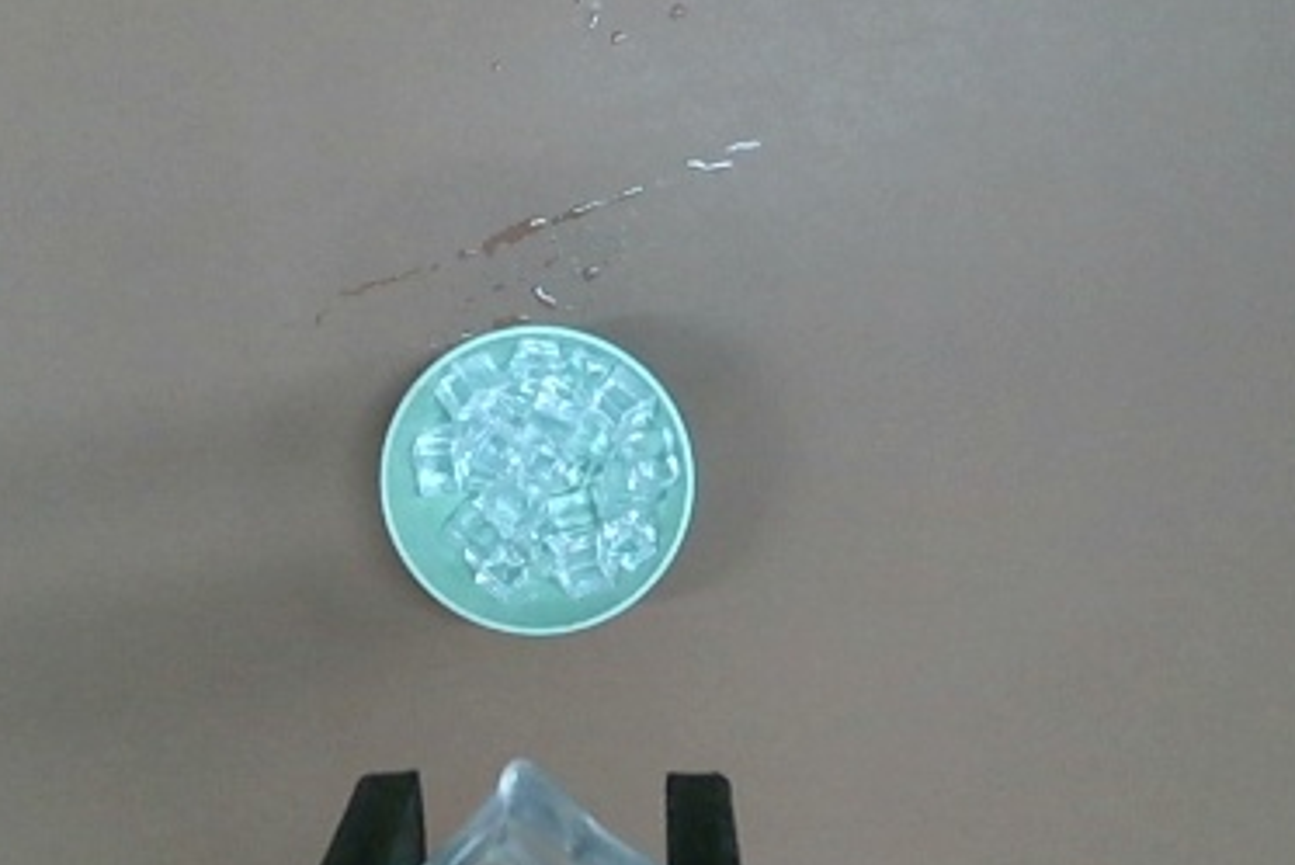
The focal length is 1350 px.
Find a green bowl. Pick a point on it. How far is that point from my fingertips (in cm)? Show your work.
Where the fingertips would meet: pixel (540, 846), depth ~ 16.4 cm
Green bowl: pixel (532, 477), depth ~ 59.1 cm
Forward = object depth - fingertip depth = 59.1 - 16.4 = 42.7 cm
Right of the fingertips ~ -3.1 cm
Down from the fingertips ~ -0.7 cm
Total distance = sqrt(forward**2 + right**2 + down**2) = sqrt(42.7**2 + (-3.1)**2 + (-0.7)**2) = 42.8 cm
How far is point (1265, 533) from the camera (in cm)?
63.3
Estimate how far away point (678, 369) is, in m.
0.621
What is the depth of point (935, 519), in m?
0.630
